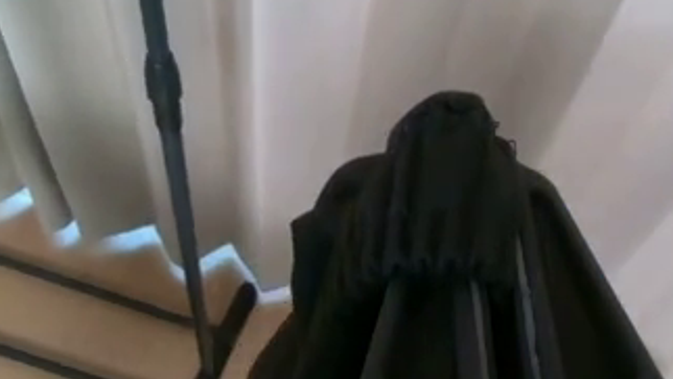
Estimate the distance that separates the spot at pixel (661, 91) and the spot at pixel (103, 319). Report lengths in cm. 113.7
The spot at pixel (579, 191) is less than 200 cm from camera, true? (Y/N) Y
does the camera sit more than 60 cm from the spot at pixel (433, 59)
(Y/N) Y
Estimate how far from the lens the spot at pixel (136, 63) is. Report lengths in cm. 100.0
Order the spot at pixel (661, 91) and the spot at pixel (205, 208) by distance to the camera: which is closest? spot at pixel (661, 91)
